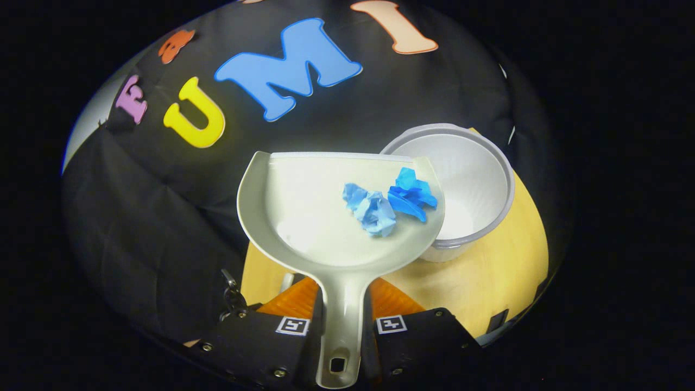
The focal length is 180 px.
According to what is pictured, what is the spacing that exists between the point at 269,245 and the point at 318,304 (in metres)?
0.068

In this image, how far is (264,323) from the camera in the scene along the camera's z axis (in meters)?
0.065

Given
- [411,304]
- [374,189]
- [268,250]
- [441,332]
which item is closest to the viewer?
[441,332]

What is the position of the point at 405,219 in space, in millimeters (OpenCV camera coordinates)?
(59, 7, 162)

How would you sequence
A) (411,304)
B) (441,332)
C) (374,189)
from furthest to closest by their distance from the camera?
(374,189), (411,304), (441,332)

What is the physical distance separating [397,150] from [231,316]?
347 millimetres

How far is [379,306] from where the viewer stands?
0.302ft

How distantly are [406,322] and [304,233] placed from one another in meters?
0.118

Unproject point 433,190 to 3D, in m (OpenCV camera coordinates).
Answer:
(0.088, -0.025, 0.157)

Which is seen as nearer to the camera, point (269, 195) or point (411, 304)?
point (411, 304)

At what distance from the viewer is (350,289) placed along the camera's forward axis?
11.1cm

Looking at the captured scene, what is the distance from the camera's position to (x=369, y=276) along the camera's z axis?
4.66 inches

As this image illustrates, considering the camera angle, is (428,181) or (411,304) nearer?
(411,304)

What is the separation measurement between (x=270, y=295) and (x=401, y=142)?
577 mm

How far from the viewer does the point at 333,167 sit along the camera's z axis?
180 mm

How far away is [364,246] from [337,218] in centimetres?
3.8

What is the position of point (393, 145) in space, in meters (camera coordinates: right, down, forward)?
(0.093, -0.139, 0.299)

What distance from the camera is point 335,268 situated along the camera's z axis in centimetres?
13.9

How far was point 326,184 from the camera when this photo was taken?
17.4 cm

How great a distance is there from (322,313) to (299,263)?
0.054 meters

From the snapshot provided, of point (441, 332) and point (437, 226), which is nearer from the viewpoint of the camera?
point (441, 332)

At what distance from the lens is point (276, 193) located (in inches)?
6.69

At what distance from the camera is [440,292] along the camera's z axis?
33.3 centimetres
